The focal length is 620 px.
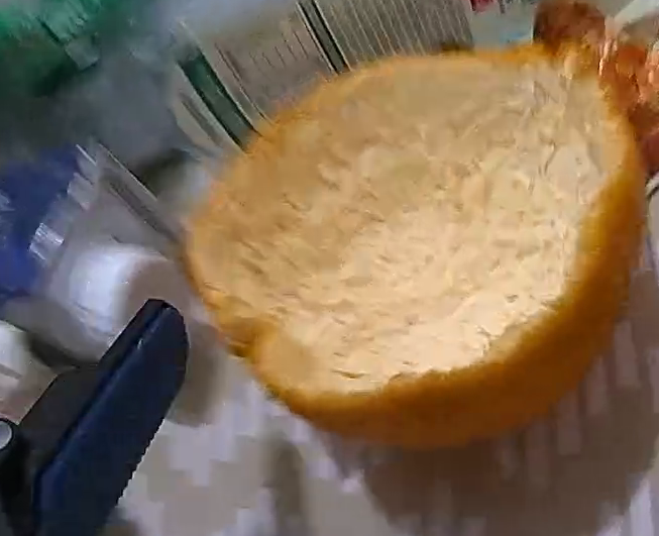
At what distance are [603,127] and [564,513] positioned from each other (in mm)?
81

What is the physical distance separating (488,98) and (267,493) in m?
0.108

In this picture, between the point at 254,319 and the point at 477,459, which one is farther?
the point at 477,459

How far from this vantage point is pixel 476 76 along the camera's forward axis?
119 millimetres

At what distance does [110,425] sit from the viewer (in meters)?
0.092

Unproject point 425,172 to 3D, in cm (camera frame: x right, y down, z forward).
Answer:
(1.8, -1.8, 11.3)

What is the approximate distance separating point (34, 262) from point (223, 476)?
0.072 metres

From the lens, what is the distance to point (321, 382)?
9.8cm

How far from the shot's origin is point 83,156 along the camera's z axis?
15.9 centimetres

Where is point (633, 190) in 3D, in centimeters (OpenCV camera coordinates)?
(5.0, -1.2, 9.4)

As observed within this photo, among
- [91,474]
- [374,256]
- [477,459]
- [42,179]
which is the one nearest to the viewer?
[91,474]

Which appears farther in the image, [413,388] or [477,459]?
[477,459]

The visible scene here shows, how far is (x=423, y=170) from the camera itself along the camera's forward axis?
0.373 feet

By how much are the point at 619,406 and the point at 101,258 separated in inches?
5.03

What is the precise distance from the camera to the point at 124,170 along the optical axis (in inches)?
6.53

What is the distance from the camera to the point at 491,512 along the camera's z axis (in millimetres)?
127

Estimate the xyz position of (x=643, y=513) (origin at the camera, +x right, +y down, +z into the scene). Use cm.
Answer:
(6.3, 5.5, 11.3)

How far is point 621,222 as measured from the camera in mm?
92

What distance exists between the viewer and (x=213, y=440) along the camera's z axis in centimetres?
16.2

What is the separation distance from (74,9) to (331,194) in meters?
0.118

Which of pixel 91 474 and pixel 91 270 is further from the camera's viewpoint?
pixel 91 270

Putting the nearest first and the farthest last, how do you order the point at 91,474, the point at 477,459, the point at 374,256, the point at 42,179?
the point at 91,474 < the point at 374,256 < the point at 477,459 < the point at 42,179

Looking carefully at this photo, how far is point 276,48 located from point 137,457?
0.110 metres
